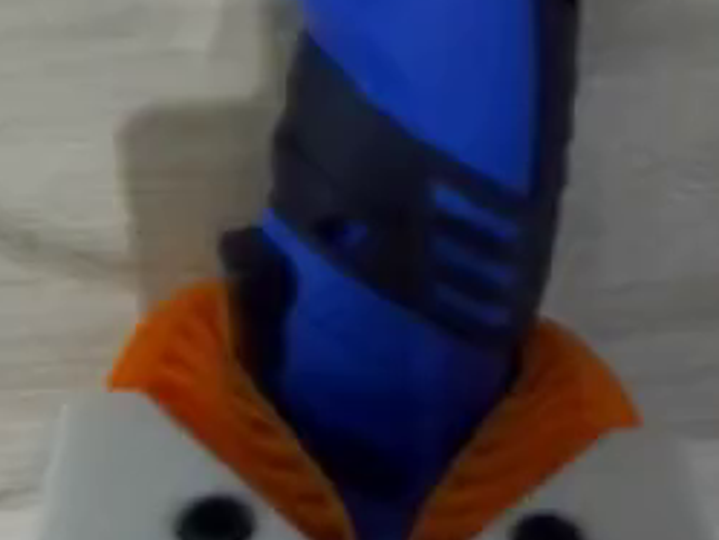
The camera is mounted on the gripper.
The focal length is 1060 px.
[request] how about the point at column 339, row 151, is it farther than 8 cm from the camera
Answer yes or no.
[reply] Yes
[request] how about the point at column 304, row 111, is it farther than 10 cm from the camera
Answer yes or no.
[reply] Yes
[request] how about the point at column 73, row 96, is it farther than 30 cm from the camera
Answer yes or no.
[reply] No
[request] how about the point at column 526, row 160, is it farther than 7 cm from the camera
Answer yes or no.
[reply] Yes
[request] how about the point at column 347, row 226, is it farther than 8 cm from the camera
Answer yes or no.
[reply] Yes
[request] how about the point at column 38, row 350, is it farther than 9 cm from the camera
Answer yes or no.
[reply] Yes
